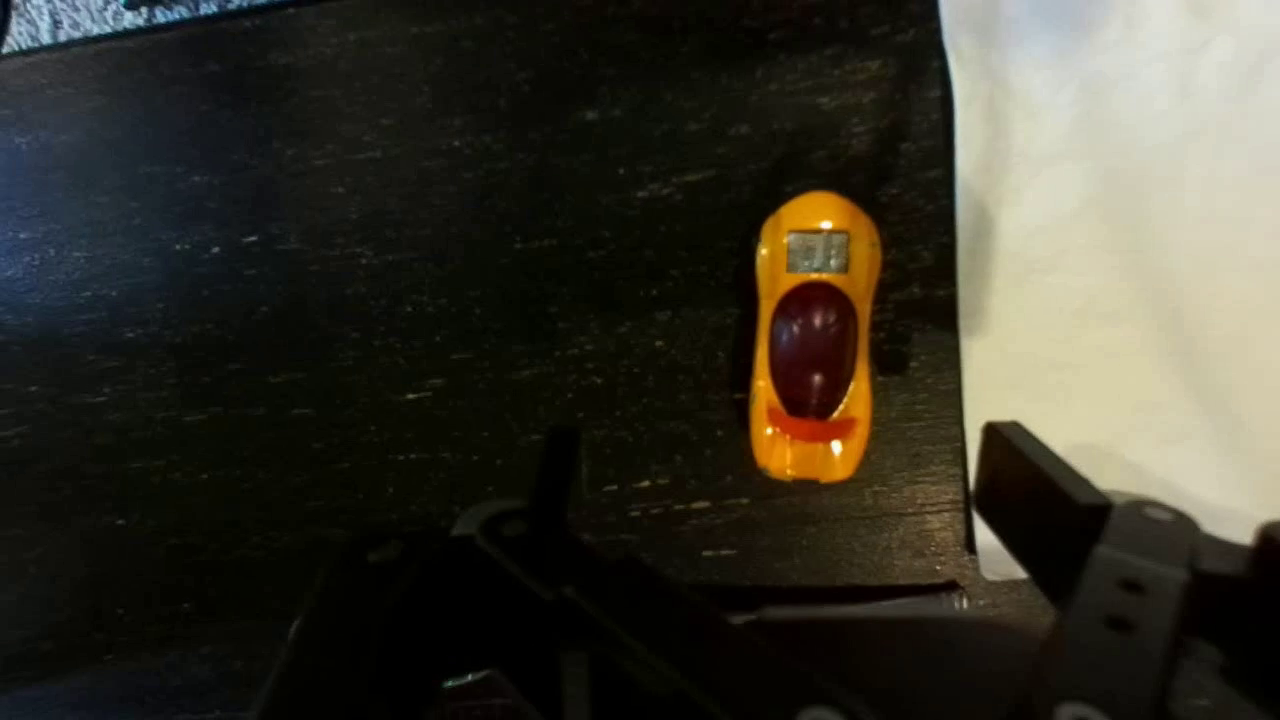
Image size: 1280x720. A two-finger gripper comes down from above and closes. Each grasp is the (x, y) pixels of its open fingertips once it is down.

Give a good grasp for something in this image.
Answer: [[714, 325], [910, 330]]

